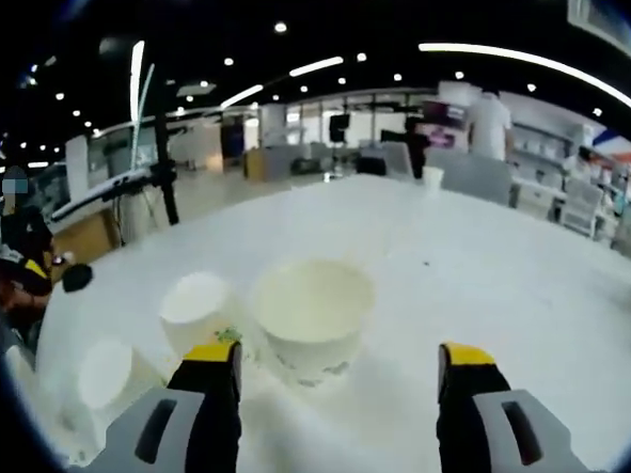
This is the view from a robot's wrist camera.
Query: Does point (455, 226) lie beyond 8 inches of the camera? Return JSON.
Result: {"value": true}
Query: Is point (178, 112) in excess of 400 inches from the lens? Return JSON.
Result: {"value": false}
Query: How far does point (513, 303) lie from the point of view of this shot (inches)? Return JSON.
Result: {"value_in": 7.6}
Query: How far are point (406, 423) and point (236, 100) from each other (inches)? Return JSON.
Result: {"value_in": 255.2}
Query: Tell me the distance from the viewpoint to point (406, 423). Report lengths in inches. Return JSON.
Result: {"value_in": 4.2}
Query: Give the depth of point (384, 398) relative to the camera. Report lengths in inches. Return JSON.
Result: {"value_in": 5.0}
